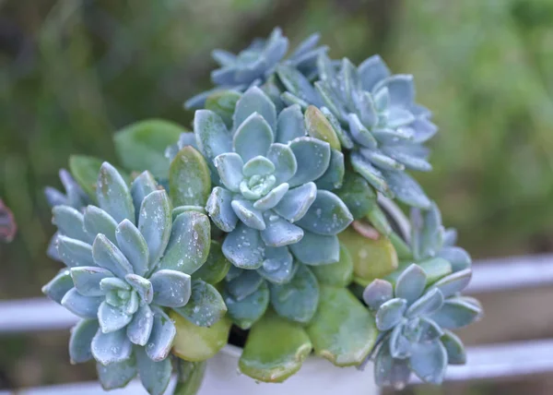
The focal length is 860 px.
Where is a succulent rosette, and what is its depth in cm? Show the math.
Location: (259, 63)
Opposite edges: (185, 103), (323, 46)
Apparent span = sqrt((323 - 185)^2 + (103 - 46)^2) = 149 px
True span: about 6.6 cm
Depth = focal length * true span / apparent span = 860 * 6.6 / 149 = 38.1 cm
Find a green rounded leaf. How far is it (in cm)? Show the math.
Location: (189, 178)
Opposite edges: (188, 146), (190, 205)
Apparent span = sqrt((190 - 188)^2 + (205 - 146)^2) = 59 px
True span: about 2.3 cm
Depth = focal length * true span / apparent span = 860 * 2.3 / 59 = 33.5 cm
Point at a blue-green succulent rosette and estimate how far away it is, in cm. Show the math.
Location: (273, 196)
Opposite edges: (252, 87), (295, 319)
Apparent span = sqrt((295 - 252)^2 + (319 - 87)^2) = 236 px
True span: about 9.0 cm
Depth = focal length * true span / apparent span = 860 * 9.0 / 236 = 32.8 cm
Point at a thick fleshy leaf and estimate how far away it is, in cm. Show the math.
Location: (342, 328)
Opposite edges: (329, 286), (353, 365)
Apparent span = sqrt((353 - 329)^2 + (365 - 286)^2) = 83 px
True span: about 3.3 cm
Depth = focal length * true span / apparent span = 860 * 3.3 / 83 = 34.2 cm
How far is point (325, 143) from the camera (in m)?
0.322
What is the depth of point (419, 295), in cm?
34.3
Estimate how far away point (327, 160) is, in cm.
32.4
